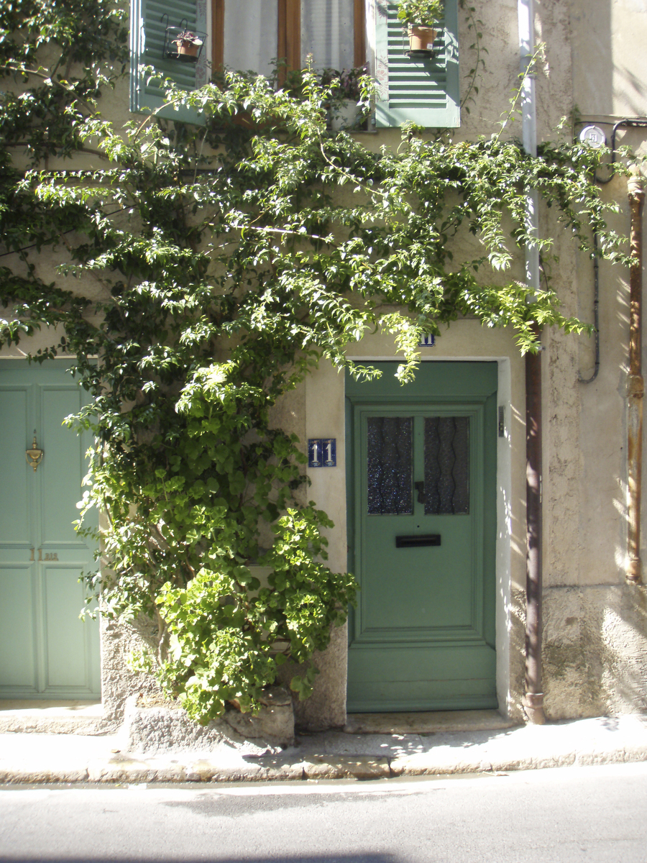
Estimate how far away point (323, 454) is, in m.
4.21
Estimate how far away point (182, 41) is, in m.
4.12
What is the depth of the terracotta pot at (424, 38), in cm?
417.6
